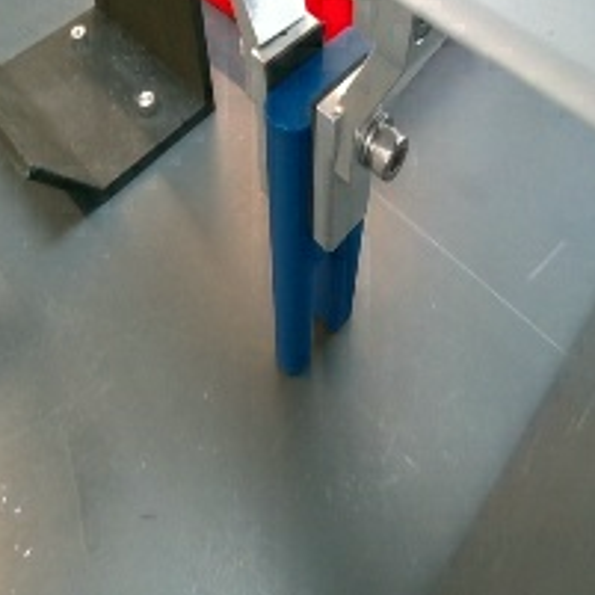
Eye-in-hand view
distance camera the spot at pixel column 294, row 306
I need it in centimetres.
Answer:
17.4cm from the camera.
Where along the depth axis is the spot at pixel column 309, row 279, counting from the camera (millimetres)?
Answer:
It's 166mm away.
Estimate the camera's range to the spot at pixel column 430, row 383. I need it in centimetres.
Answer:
19.8cm, roughly.
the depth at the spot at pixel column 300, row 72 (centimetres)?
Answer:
Approximately 13.3cm.
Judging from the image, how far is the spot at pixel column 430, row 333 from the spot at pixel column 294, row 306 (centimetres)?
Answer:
It's about 7.0cm.
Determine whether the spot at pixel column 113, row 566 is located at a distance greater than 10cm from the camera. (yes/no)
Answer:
Yes.
